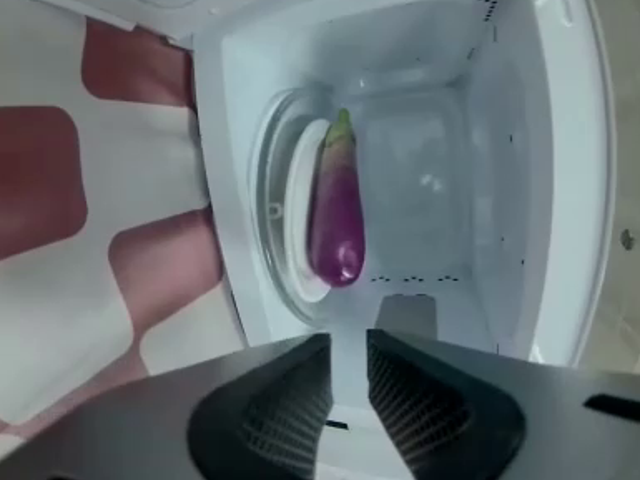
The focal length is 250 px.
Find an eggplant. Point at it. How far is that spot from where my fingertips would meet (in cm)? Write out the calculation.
Where the fingertips would meet: at (358, 320), depth ≈ 11.0 cm
Eggplant: at (336, 223), depth ≈ 20.3 cm
Ahead = object depth − fingertip depth = 20.3 − 11.0 = 9.3 cm
Right of the fingertips ≈ -1.2 cm
Down from the fingertips ≈ -3.9 cm
Total distance = √(ahead² + right² + down²) = √(9.3² + (-1.2)² + (-3.9)²) = 10.2 cm
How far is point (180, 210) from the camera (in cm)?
15.7
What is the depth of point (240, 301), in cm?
17.3
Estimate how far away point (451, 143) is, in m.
0.34
